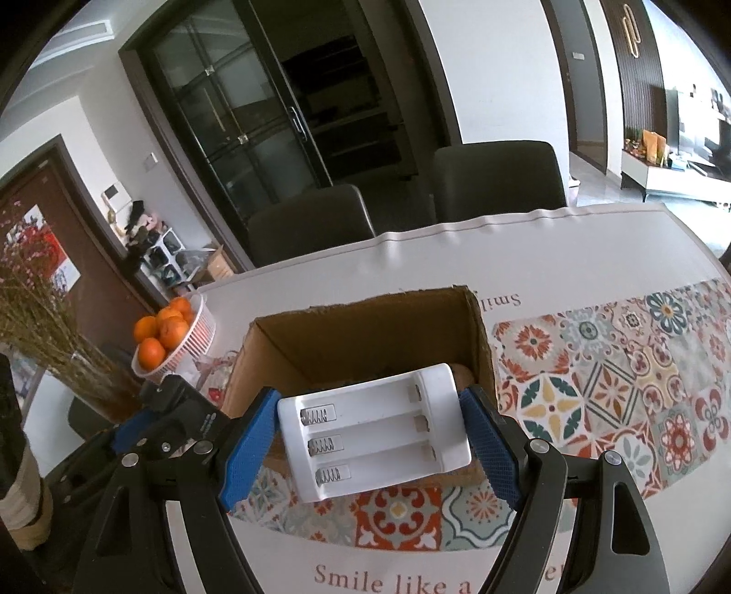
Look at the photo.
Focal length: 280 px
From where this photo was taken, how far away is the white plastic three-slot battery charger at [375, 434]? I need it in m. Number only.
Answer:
0.10
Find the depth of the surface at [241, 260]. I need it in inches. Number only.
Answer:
70
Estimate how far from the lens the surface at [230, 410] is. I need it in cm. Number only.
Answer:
23
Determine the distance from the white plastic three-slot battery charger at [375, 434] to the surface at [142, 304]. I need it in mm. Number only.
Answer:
2296
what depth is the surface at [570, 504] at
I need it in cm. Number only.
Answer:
19
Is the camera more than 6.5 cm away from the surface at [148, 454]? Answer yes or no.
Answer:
yes
